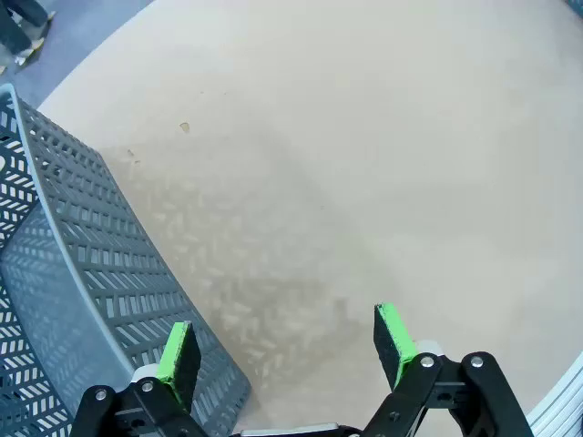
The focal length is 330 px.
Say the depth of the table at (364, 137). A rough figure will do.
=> Around 0.26 m
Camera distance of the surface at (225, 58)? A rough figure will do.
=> Around 0.28 m
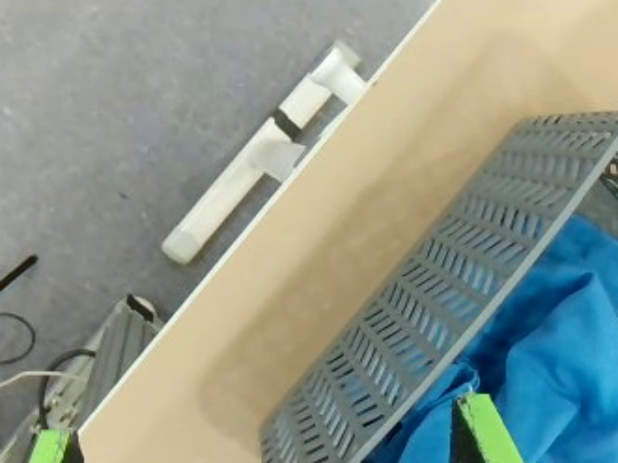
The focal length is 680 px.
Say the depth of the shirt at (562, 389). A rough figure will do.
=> Around 0.34 m
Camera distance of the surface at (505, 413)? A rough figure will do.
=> Around 0.34 m
